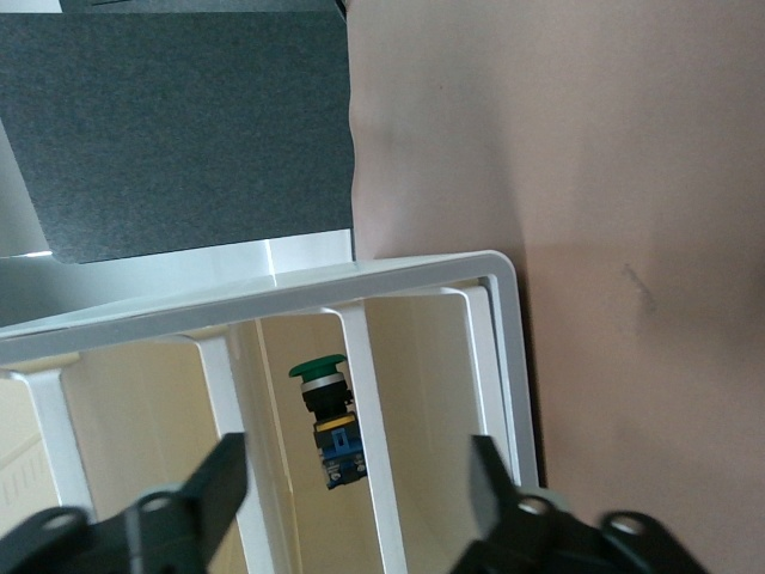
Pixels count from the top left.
**If the end effector travels 0.15 meters straight along where it's pointed, does it stop short of the green button near [323, 414]? Answer yes or no.**
No.

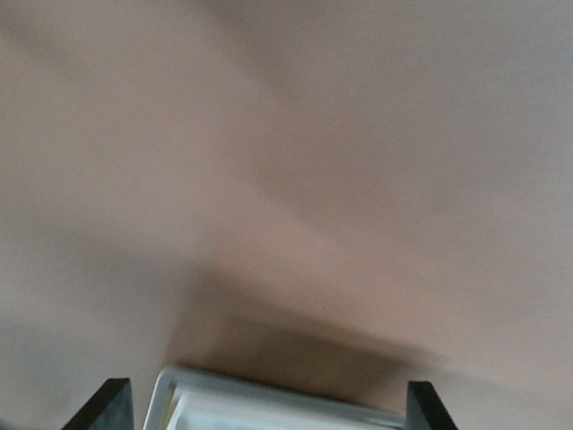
**If the end effector travels 0.2 meters straight along where it's pointed, does it stop short of the drawer near [273, 410]? Answer yes or no.**
Yes.

